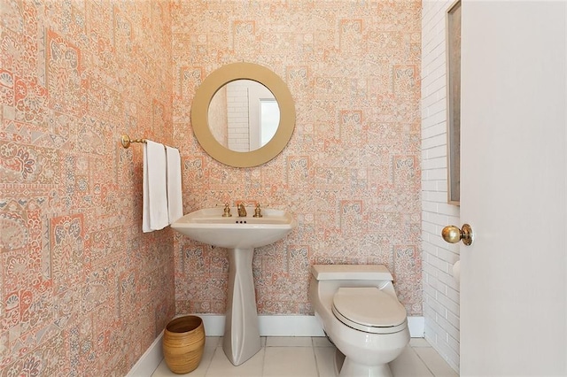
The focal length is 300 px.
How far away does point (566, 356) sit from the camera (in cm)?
48

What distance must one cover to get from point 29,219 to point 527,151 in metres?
1.25

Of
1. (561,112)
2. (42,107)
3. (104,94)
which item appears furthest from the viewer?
(104,94)

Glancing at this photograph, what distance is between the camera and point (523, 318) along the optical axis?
57cm

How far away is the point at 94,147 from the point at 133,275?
0.66 meters

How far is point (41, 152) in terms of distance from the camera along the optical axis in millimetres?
908

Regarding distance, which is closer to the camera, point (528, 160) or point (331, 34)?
point (528, 160)

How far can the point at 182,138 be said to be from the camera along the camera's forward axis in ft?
6.57

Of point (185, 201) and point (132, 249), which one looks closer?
point (132, 249)

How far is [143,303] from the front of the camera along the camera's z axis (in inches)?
61.9

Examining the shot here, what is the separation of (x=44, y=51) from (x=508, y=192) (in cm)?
133

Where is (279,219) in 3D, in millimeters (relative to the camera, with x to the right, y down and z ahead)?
(-24, 188, 1821)

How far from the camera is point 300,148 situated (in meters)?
1.98

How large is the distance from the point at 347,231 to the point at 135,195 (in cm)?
130

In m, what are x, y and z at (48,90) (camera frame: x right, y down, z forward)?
(-0.74, -0.31, 0.94)

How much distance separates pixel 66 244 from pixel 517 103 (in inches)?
52.1

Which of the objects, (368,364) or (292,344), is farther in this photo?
(292,344)

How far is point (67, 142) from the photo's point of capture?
102cm

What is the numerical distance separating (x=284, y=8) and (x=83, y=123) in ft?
4.85

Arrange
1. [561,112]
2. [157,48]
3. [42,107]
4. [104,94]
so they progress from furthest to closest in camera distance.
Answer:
[157,48] > [104,94] > [42,107] > [561,112]

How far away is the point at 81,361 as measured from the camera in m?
1.08

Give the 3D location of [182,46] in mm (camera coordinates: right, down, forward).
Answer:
(-671, -949, 1980)

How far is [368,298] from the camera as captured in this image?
157cm
